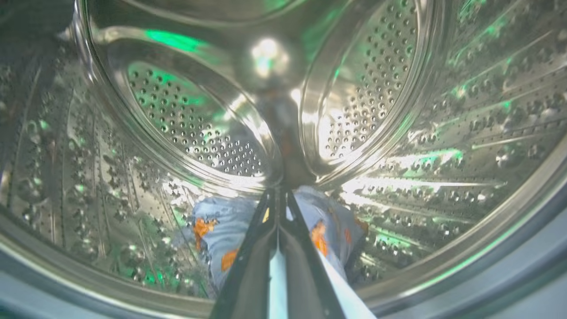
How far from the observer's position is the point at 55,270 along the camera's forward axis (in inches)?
4.77

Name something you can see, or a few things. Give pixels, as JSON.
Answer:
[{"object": "steel drum", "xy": [398, 88]}]
